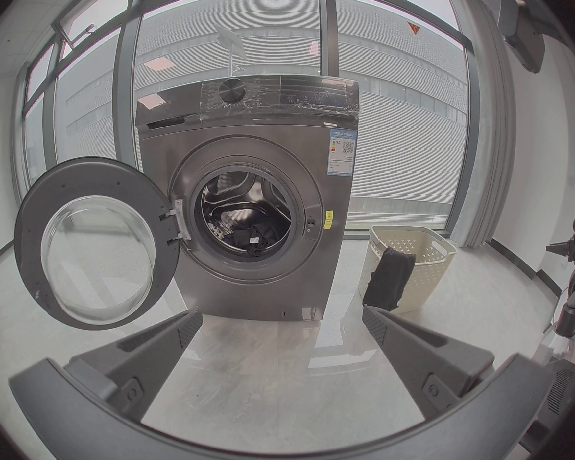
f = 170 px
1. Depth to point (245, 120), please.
0.336 m
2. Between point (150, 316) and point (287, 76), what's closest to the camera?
point (287, 76)
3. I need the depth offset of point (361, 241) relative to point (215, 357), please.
0.799 m
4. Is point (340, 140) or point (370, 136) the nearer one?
point (340, 140)
